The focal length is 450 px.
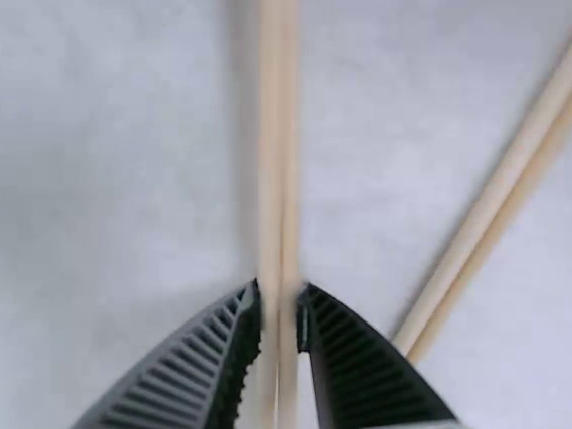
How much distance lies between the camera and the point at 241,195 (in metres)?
0.122

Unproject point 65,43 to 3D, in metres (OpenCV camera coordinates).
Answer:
(-0.050, -0.039, 0.104)

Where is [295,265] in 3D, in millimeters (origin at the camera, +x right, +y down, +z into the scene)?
(3, 15, 129)

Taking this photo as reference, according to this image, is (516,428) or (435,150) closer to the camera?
(435,150)

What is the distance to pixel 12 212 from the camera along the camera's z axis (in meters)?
0.120

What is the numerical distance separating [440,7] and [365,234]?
0.196ft

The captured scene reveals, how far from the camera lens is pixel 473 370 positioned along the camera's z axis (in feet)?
0.501

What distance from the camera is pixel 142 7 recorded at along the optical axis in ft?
0.333

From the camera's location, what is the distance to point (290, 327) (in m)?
0.134

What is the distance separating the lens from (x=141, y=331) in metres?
0.138

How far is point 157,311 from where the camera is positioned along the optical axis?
136mm

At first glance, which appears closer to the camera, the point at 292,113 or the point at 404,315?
the point at 292,113

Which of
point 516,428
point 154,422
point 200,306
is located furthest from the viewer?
point 516,428

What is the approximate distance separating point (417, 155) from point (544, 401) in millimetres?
108

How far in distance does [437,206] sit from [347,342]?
0.155ft

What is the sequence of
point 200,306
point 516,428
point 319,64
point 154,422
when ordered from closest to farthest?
point 154,422 → point 319,64 → point 200,306 → point 516,428

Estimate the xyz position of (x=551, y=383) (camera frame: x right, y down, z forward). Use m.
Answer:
(0.092, 0.059, 0.157)

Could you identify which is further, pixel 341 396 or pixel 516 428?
pixel 516 428

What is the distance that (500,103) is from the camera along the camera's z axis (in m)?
0.115

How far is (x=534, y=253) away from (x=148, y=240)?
112mm

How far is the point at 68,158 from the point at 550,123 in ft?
0.403

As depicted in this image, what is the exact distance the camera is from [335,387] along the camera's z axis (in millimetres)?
93
